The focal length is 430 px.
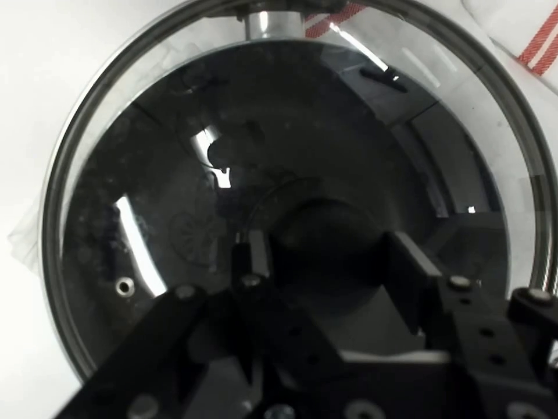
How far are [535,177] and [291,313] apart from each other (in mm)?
185

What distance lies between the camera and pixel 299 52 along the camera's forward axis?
0.729 feet

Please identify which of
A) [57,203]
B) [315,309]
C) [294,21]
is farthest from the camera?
[294,21]

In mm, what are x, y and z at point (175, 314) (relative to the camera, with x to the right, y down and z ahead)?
(-26, 27, 107)

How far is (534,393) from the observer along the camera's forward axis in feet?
0.271

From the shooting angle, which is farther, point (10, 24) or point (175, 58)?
point (10, 24)

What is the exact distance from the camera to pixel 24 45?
12.81 inches

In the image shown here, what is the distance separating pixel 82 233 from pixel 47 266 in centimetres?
2.3

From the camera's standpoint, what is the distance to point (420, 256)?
149 mm

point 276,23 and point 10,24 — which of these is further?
point 10,24

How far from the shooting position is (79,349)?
8.04 inches

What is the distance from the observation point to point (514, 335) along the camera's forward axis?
0.333 ft

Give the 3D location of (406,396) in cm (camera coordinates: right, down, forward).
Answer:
(2.6, 3.8, 8.9)

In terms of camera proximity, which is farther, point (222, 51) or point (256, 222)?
point (222, 51)

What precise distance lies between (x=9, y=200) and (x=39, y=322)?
0.105 m

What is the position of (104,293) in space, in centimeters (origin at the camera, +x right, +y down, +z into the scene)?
(-8.9, 4.2, 21.0)

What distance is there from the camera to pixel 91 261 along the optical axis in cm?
20.9

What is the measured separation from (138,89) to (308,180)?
0.101 m

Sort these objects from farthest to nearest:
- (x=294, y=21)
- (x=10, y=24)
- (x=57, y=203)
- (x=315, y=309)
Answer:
(x=10, y=24), (x=294, y=21), (x=57, y=203), (x=315, y=309)

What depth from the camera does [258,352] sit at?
4.03 inches

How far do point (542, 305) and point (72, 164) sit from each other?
19.9 centimetres

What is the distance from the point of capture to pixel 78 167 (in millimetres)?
207

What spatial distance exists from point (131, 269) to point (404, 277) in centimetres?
13.3
